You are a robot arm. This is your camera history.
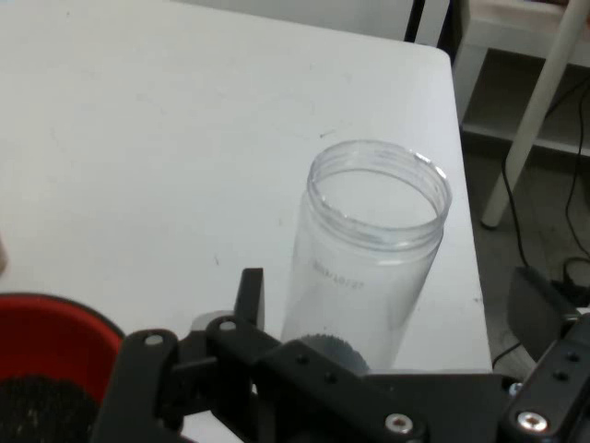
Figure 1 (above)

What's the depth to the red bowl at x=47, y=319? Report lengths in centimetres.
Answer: 31.9 cm
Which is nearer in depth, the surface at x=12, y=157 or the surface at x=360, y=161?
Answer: The surface at x=360, y=161
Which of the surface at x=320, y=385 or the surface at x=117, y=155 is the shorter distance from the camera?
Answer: The surface at x=320, y=385
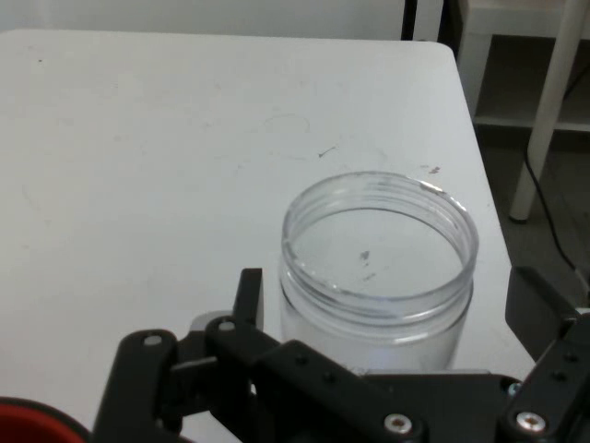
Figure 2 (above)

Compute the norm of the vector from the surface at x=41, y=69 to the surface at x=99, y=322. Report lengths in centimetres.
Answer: 41.7 cm
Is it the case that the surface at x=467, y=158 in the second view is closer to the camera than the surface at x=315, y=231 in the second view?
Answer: No
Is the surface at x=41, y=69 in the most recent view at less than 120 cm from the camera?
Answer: Yes
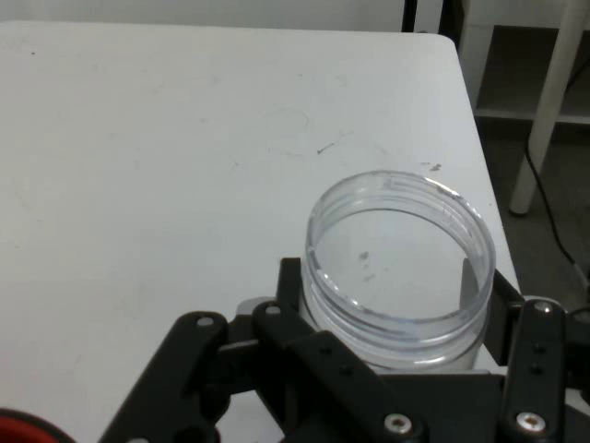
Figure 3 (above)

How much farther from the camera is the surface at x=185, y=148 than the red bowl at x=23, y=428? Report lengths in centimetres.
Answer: 26.9 cm
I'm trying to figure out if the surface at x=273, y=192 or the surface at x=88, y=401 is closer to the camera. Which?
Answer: The surface at x=88, y=401
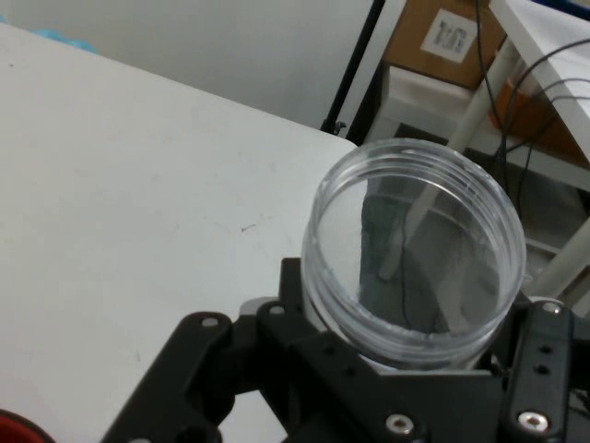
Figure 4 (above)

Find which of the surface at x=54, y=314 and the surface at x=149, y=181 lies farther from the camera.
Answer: The surface at x=149, y=181
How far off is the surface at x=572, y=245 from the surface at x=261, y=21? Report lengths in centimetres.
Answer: 73.5 cm
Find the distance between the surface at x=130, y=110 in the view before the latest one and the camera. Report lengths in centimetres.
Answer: 57.1 cm
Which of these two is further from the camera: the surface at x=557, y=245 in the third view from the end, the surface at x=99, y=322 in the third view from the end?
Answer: The surface at x=557, y=245 in the third view from the end
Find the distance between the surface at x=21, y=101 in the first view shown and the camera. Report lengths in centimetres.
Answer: 56.9 cm
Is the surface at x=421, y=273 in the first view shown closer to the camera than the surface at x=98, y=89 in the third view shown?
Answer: Yes
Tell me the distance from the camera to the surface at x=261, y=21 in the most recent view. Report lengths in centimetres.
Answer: 115.1 cm
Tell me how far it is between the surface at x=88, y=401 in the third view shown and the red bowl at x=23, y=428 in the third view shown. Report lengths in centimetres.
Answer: 7.8 cm
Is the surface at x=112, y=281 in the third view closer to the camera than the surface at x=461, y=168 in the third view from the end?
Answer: Yes
